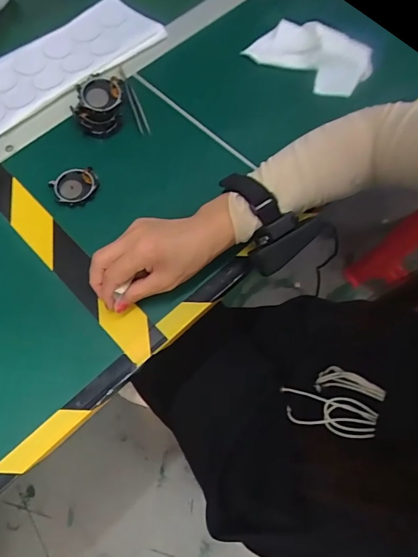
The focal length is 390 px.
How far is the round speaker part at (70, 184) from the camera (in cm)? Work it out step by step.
Edge pixels: (56, 198), (96, 175)
Actual size ≈ 5.3 cm
Size in the image = sqrt((96 - 56)^2 + (198 - 175)^2) = 46 px
Distance = focal length * actual size / size in the image = 390 * 5.3 / 46 = 44.9 cm
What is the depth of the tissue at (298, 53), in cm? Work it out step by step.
Edge pixels: (269, 31), (364, 80)
Actual size ≈ 13.9 cm
Size in the image = sqrt((364 - 269)^2 + (80 - 31)^2) = 107 px
Distance = focal length * actual size / size in the image = 390 * 13.9 / 107 = 50.7 cm
